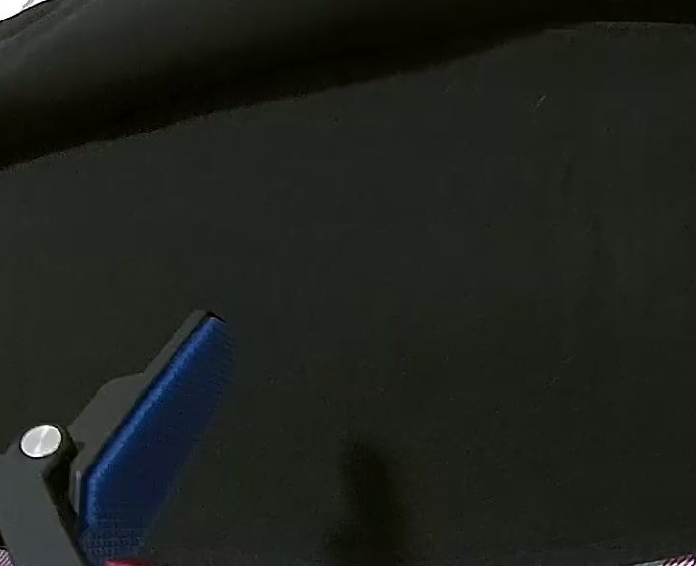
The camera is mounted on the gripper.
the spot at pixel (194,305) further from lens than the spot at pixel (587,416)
yes
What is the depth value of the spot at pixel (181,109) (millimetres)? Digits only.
225
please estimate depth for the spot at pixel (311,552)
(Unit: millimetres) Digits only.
145
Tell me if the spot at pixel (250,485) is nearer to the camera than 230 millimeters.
yes
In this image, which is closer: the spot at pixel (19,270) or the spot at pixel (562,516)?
spot at pixel (562,516)
